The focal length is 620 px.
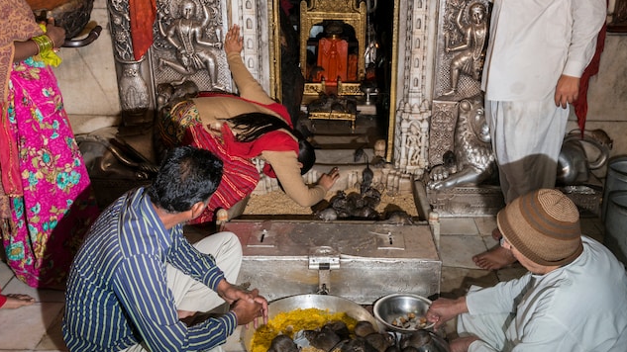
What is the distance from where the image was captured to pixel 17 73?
336 centimetres

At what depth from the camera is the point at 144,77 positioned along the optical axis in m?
4.98

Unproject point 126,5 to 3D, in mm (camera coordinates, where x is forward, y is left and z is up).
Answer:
(4728, 1431, 1309)

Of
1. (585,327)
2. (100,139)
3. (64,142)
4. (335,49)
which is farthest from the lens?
(335,49)

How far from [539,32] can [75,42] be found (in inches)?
129

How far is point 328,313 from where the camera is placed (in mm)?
3312

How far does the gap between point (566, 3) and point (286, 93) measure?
246cm

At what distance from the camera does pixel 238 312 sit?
2.78 m

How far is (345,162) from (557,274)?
304cm

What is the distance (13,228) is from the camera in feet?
12.1

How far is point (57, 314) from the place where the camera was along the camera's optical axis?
363 cm

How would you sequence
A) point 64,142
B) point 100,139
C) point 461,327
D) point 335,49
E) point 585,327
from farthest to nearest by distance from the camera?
point 335,49
point 100,139
point 64,142
point 461,327
point 585,327

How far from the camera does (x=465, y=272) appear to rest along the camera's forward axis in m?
4.00

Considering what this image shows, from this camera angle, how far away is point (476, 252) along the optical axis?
4231mm

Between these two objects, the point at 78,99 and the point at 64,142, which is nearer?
the point at 64,142

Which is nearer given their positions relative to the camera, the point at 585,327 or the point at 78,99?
the point at 585,327

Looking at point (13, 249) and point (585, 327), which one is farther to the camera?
point (13, 249)

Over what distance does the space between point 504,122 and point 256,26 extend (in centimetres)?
200

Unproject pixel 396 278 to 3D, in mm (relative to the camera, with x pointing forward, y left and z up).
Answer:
(3557, -480, -589)

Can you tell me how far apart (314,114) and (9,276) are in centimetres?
282

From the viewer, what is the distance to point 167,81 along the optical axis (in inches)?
199

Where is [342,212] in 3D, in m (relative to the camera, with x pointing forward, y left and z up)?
(4.34, -0.20, -0.25)

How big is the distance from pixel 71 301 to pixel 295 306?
1.16 meters
